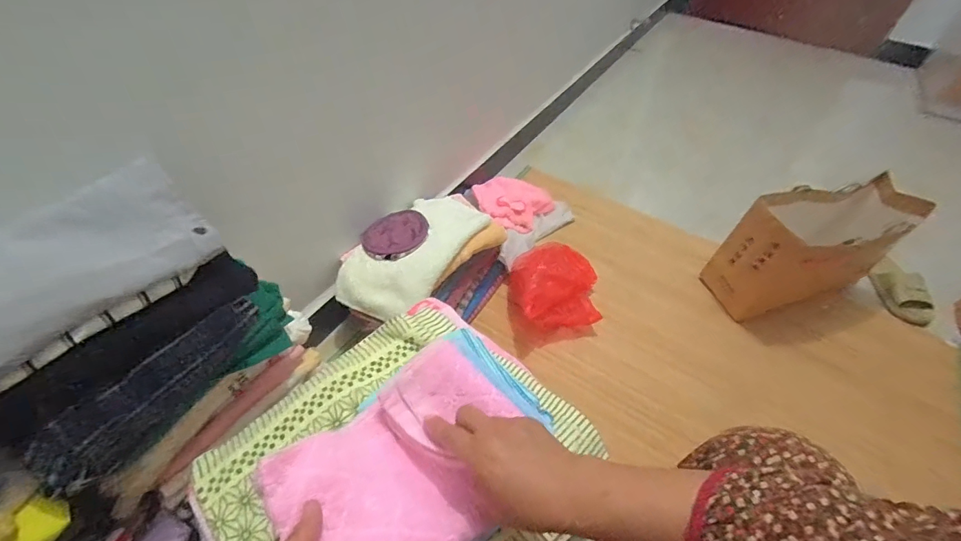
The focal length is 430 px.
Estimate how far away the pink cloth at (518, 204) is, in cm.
117.7
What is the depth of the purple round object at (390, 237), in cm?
88.4
